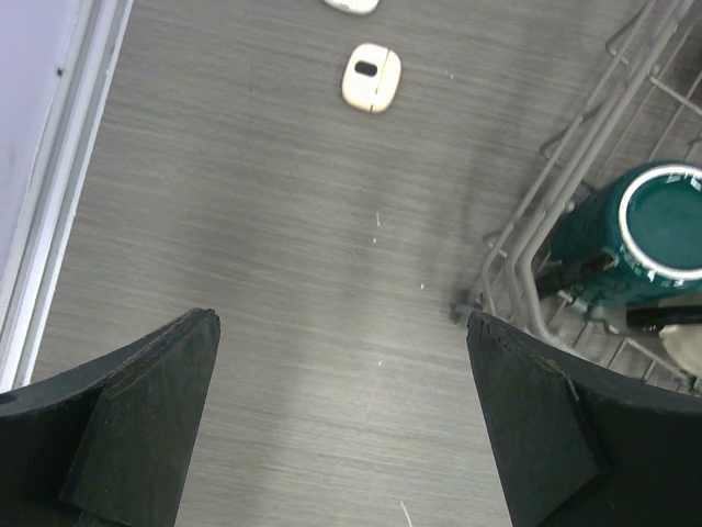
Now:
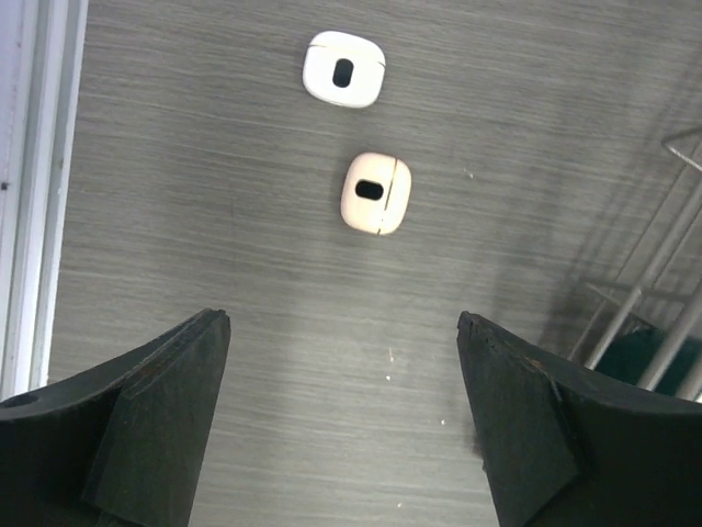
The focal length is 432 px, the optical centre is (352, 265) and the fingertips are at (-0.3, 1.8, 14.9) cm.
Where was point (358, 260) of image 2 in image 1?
[354, 136]
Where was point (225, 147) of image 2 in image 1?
[250, 38]
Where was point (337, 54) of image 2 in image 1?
out of view
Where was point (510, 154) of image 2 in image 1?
[484, 62]
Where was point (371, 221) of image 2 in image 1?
[365, 97]
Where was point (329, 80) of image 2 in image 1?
out of view
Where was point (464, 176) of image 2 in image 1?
[446, 76]
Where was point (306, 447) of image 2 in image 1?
[297, 299]
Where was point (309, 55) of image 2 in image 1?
out of view
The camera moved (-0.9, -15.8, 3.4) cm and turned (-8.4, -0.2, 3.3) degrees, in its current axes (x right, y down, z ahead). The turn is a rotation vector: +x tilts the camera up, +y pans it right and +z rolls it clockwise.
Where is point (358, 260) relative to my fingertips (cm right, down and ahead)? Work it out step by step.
In image 1: (354, 136)
Lens distortion: small
With the camera's turn undone = (354, 136) rotated by (8.4, 0.2, -3.3) degrees = (346, 63)
Shift in y = 63 - 260 = -197 px
Pixels from centre = 63 - 265 = -202 px
Depth = (focal length * move down - pixels from centre * move ahead) / shift = (432 * (-15.8) - (-202) * 3.4) / (-197) = (-6825.6 - (-686.8)) / (-197) = -6138.8 / (-197) = 31.2 cm
Right of the camera = (x - centre x) * depth / focal length = (358 - 352) * 31.2 / 432 = 0.4 cm
Down from the camera = (y - centre y) * depth / focal length = (260 - 265) * 31.2 / 432 = -0.4 cm
Offset = (right, down, depth) - fingertips = (0.4, -0.4, 31.2) - (-0.3, 1.8, 14.9) = (0.7, -2.2, 16.3) cm
Would closing now pinch that exact spot? no
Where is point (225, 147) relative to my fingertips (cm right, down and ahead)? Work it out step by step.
In image 1: (250, 38)
Lens distortion: small
With the camera's turn undone = (250, 38) rotated by (8.4, 0.2, -3.3) degrees = (226, -43)
Shift in y = -43 - 147 = -190 px
Pixels from centre = -43 - 265 = -308 px
Depth = (focal length * move down - pixels from centre * move ahead) / shift = (432 * (-15.8) - (-308) * 3.4) / (-190) = (-6825.6 - (-1047.2)) / (-190) = -5778.4 / (-190) = 30.4 cm
Right of the camera = (x - centre x) * depth / focal length = (225 - 352) * 30.4 / 432 = -8.9 cm
Down from the camera = (y - centre y) * depth / focal length = (147 - 265) * 30.4 / 432 = -8.3 cm
Offset = (right, down, depth) - fingertips = (-8.9, -8.3, 30.4) - (-0.3, 1.8, 14.9) = (-8.6, -10.1, 15.5) cm
Would closing now pinch that exact spot? no
